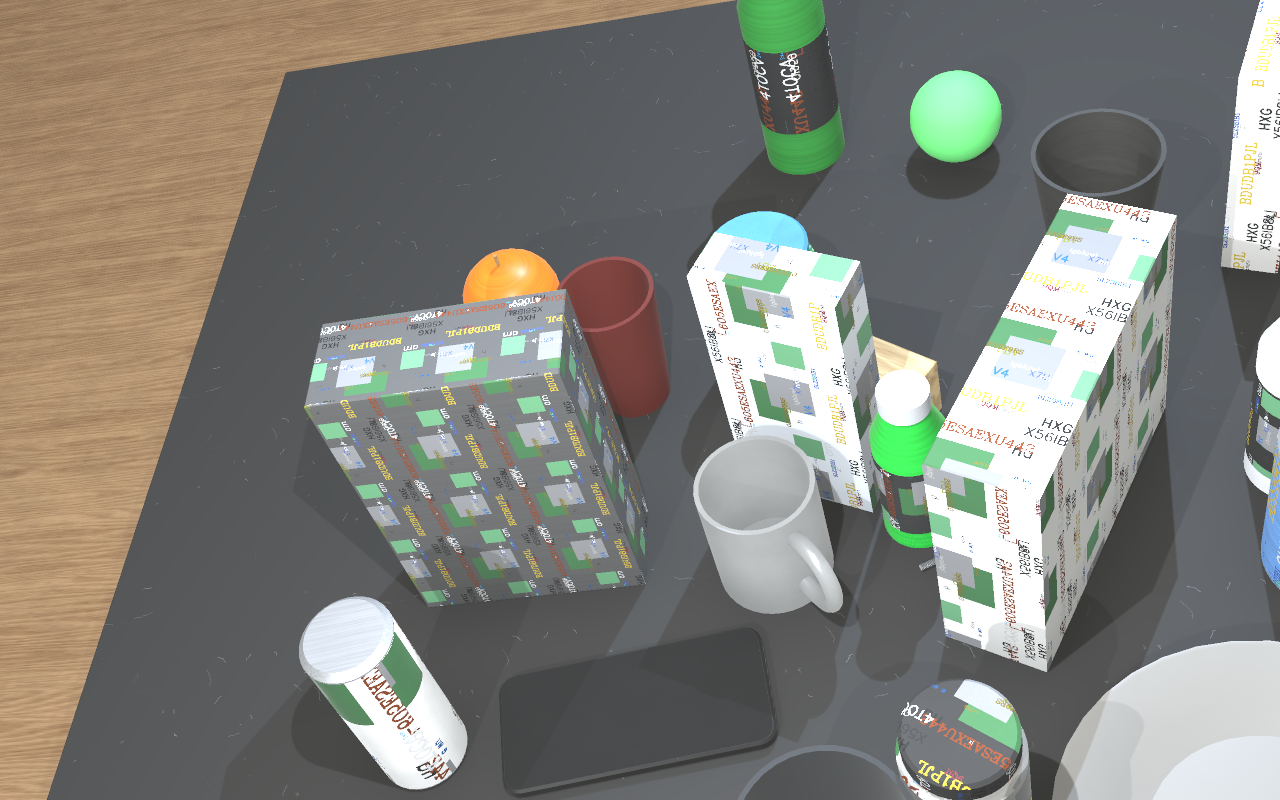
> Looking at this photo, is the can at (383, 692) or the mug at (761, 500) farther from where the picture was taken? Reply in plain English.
Comparing the mug at (761, 500) and the can at (383, 692), the more distant object is the mug.
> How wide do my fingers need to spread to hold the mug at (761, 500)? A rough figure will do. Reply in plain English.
The breadth of the mug at (761, 500) is about 7 cm.
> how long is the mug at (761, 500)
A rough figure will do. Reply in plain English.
Taking its longest dimension, the mug at (761, 500) measures about 11 cm.
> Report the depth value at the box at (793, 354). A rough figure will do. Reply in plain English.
The range from the camera to the box at (793, 354) is 83 cm.
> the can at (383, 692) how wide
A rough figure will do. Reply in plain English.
The can at (383, 692) is approximately 5 cm in width.
